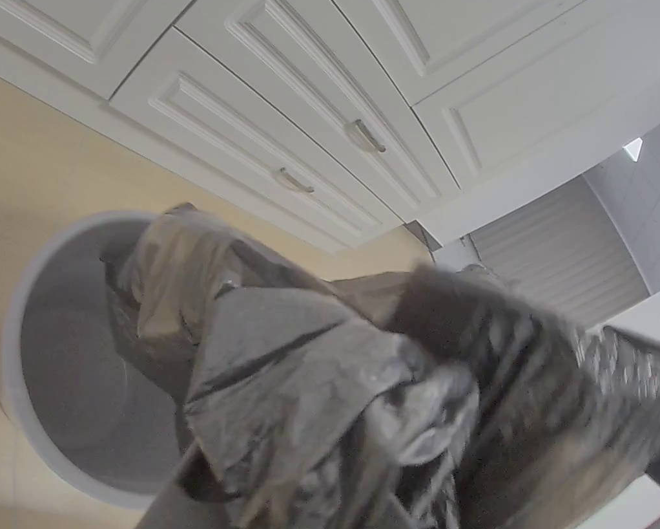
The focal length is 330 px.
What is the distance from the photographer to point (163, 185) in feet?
1.931

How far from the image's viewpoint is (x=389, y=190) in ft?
2.689

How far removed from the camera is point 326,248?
3.446ft

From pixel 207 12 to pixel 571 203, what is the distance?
7.005 metres

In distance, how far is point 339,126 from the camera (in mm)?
593

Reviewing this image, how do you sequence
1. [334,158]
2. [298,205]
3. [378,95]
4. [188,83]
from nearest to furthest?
[188,83] → [378,95] → [334,158] → [298,205]

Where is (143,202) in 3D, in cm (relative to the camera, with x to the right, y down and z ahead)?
(-33.6, -10.4, 53.8)

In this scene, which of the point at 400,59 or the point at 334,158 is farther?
the point at 334,158

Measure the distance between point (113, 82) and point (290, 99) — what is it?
0.960ft

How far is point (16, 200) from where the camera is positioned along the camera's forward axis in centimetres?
33.0

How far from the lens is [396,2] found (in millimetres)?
393

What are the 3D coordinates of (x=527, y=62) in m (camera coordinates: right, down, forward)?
(0.398, -0.365, 0.532)

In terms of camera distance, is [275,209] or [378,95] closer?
[378,95]

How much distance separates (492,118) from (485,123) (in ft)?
0.063

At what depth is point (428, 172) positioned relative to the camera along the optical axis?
2.588ft

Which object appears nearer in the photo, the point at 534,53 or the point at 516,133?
the point at 534,53

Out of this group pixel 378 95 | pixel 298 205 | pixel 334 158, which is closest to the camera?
pixel 378 95

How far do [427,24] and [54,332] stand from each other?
2.251ft

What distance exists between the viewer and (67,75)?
0.357 metres

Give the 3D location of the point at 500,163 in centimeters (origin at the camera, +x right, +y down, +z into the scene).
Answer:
(45.5, -24.7, 81.7)

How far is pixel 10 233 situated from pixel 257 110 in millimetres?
429

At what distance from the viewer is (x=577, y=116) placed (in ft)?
2.317

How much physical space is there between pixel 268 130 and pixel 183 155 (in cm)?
17.9
